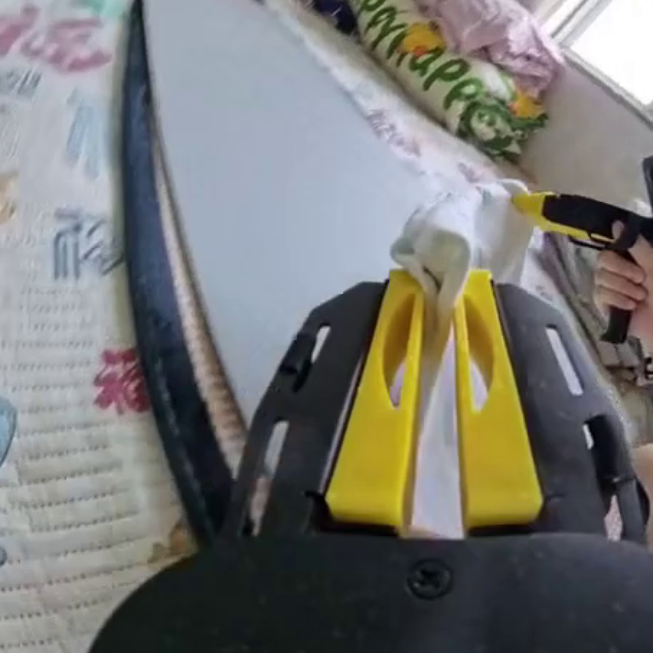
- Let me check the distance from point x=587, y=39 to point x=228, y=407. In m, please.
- 3.328 m
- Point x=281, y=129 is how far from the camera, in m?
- 0.854 m
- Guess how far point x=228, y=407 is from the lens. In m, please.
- 0.430 m
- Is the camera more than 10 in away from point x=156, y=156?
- yes
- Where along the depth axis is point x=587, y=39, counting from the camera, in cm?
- 204.6 cm
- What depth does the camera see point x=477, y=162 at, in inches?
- 73.0 in
